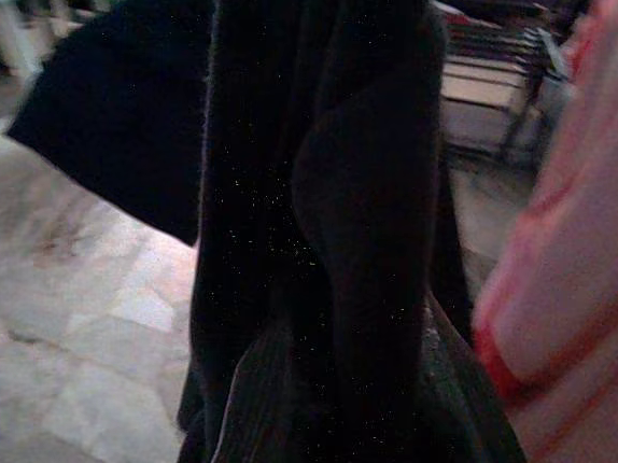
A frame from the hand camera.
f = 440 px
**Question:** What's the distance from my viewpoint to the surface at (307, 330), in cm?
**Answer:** 6.7 cm

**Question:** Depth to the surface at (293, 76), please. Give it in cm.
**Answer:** 7.5 cm

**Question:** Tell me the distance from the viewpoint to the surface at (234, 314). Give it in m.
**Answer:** 0.088 m

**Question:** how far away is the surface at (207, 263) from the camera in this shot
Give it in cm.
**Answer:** 8.7 cm

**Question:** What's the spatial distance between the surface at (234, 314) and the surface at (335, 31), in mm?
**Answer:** 55 mm

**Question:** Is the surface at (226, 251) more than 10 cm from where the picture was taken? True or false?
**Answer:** False

